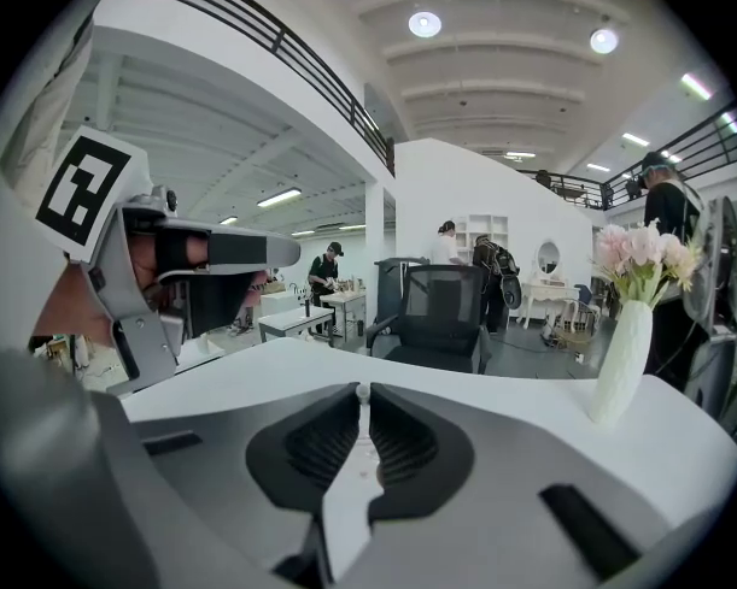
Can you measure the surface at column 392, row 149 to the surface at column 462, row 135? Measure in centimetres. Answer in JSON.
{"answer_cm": 437}

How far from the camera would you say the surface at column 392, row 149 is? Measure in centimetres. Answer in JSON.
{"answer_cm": 374}

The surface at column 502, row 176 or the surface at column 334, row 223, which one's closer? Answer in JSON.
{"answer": "surface at column 502, row 176"}

